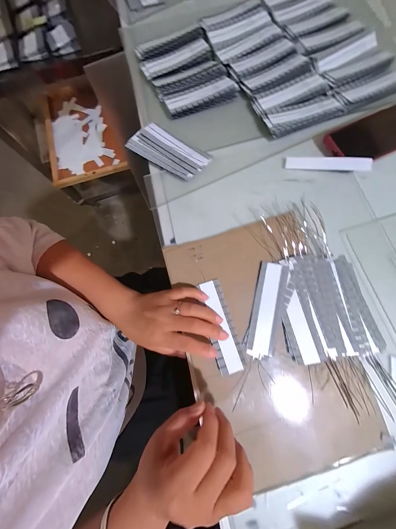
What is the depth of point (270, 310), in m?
0.275
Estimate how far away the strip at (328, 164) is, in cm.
32.3
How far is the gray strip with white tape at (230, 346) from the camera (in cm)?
27.3
